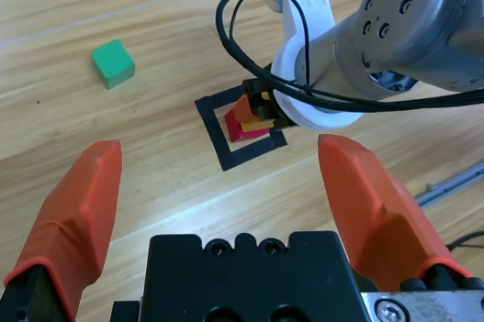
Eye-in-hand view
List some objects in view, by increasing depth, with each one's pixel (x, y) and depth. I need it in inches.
- green cube: [112, 61]; 17.4 in
- red block: [236, 134]; 18.5 in
- black square frame: [206, 105]; 19.5 in

